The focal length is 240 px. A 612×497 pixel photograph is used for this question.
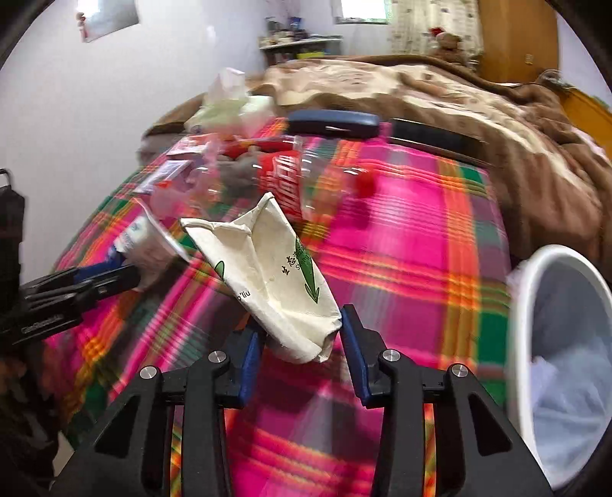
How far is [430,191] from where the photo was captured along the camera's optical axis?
0.205 metres

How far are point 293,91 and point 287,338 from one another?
80.7 centimetres

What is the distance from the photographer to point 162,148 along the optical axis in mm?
608

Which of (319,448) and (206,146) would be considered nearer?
(319,448)

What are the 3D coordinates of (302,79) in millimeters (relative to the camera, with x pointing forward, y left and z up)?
(765, -13, 708)

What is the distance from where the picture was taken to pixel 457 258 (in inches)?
6.13

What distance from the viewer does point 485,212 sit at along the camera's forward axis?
0.179m

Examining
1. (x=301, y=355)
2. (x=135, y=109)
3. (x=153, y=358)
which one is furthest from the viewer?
(x=135, y=109)

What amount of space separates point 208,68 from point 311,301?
6.443ft

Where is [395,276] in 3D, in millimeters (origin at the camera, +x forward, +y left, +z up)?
(156, -68, -16)

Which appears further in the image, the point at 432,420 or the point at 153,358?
the point at 153,358

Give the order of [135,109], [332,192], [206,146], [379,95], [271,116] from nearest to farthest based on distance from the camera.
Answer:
[332,192], [206,146], [271,116], [379,95], [135,109]

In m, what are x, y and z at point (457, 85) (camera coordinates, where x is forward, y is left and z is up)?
(0.702, -0.743, 0.799)

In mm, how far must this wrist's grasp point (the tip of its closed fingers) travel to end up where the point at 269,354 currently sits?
32

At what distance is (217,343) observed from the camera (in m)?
0.145

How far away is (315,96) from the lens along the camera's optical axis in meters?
0.500

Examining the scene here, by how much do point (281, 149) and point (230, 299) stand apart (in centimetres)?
14.1

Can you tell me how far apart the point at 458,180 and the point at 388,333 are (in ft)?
0.649

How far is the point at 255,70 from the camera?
1.706 meters

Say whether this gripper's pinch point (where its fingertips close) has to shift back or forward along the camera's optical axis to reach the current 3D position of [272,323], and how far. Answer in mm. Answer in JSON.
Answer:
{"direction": "back", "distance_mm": 28}

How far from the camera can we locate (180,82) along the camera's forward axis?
113.3 cm

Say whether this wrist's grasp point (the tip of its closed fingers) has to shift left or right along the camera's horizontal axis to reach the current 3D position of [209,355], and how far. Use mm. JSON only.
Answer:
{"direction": "left", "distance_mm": 34}

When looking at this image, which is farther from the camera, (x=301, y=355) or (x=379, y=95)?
(x=379, y=95)

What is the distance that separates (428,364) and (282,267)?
10.5 cm

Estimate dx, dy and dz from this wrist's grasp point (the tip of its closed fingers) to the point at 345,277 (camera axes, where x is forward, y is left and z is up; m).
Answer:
(0.033, -0.031, 0.021)

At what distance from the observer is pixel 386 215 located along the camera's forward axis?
0.635 feet

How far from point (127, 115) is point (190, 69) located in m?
0.600
